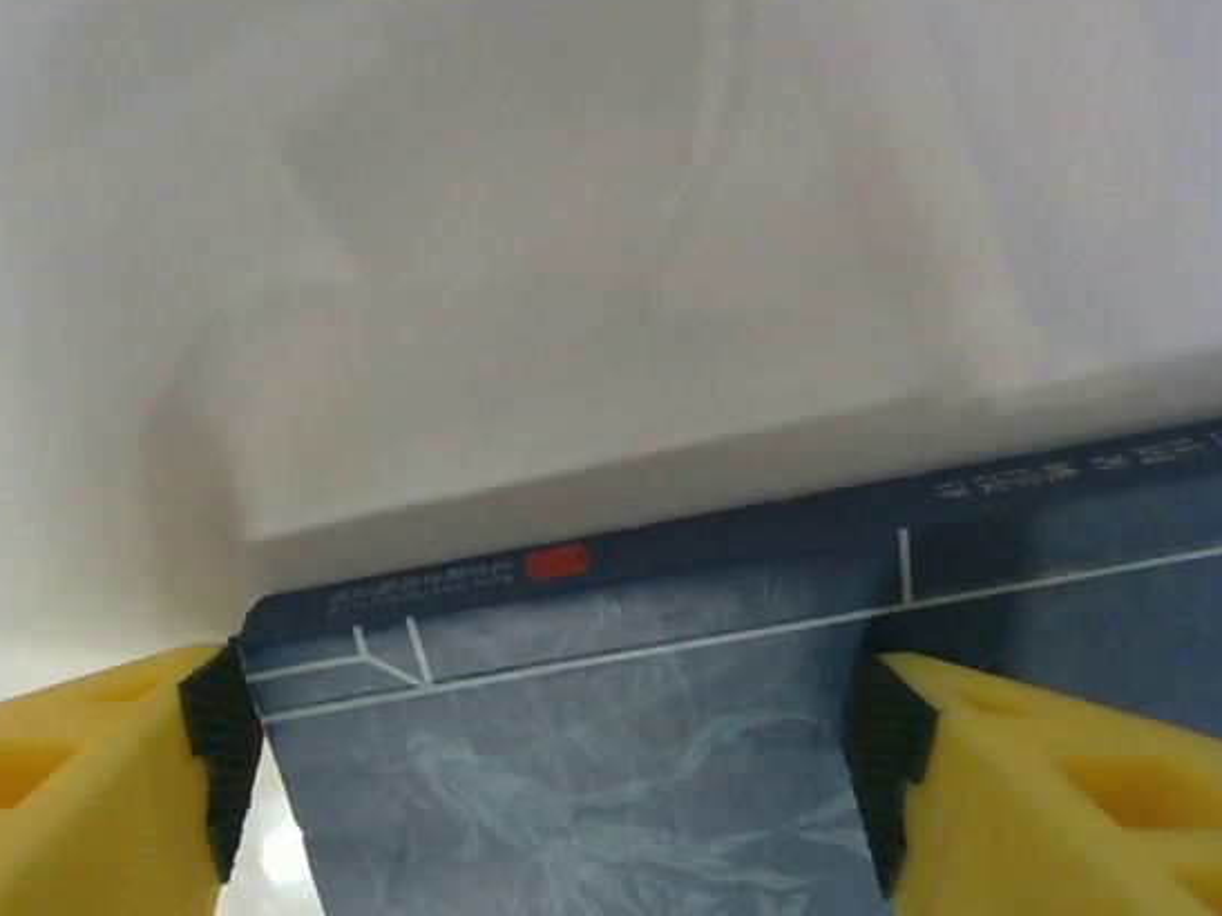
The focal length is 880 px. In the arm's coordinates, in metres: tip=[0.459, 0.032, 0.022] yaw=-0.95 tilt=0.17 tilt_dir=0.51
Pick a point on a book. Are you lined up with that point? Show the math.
Book: pixel (684, 606)
Where the gripper would land: (557, 693)
Offset right in the image ≈ 0.012 m
Offset up in the image ≈ 0.013 m
Image right, in the arm's axes = (cos(yaw), sin(yaw)) = (cos(-0.95), sin(-0.95)) = (0.582, -0.813)
Image up, in the arm's axes = (-sin(yaw), cos(yaw)) = (0.813, 0.582)
Move = offset right · image right + offset up · image up = 0.012 · (0.582, -0.813) + 0.013 · (0.813, 0.582) = (0.018, -0.002) m
Target = tip + move = (0.459, 0.032) + (0.018, -0.002) = (0.477, 0.030) m
Distance to move = √(0.018² + (-0.002)²) = 0.018 m
Lined up (within 0.02 m)? 0.018 < 0.02, so yes
